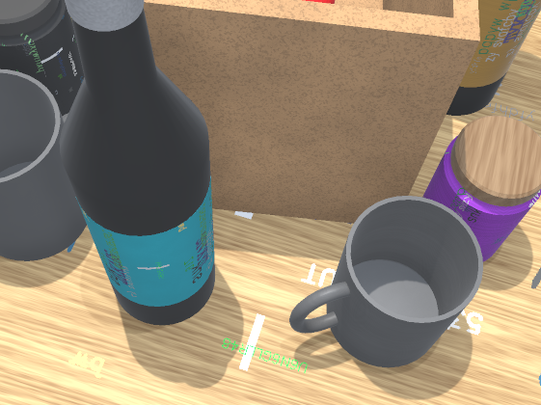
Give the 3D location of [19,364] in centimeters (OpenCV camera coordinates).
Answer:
(-17.5, 11.3, 50.0)

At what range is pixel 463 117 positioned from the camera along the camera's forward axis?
622mm

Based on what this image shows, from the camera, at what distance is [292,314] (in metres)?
0.459

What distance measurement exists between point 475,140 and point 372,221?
0.087 m

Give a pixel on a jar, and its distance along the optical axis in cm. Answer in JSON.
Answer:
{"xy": [492, 177], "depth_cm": 46.0}

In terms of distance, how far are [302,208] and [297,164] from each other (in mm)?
65

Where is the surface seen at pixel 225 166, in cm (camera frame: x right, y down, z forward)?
(-3.2, -2.6, 50.7)

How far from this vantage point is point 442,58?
38.7cm

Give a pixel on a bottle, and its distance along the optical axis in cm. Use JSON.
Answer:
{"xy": [135, 146], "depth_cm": 33.4}

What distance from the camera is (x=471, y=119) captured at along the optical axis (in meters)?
0.621

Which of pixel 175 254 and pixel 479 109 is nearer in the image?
pixel 175 254

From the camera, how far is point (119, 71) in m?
0.301

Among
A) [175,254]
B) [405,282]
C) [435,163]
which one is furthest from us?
[435,163]

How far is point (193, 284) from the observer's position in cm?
47.4

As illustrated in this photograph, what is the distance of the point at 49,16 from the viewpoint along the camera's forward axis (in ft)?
1.605

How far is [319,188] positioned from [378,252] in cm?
6.7

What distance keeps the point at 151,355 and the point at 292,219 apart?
15.2 centimetres

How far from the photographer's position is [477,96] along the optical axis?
601 millimetres

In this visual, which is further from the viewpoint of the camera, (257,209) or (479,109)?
(479,109)
